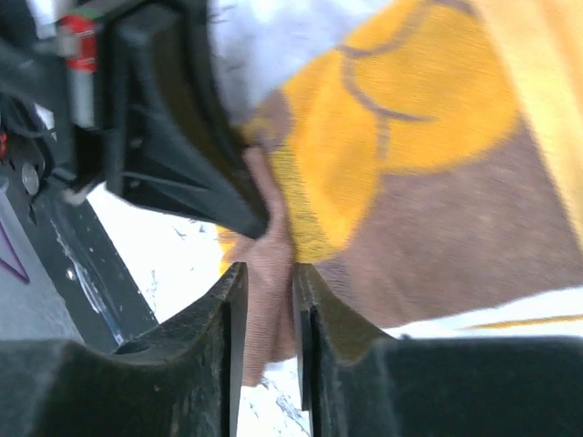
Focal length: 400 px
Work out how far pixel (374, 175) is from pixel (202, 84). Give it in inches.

3.4

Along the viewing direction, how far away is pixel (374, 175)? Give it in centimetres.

17.8

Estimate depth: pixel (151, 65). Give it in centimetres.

14.2

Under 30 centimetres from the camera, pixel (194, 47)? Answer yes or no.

yes

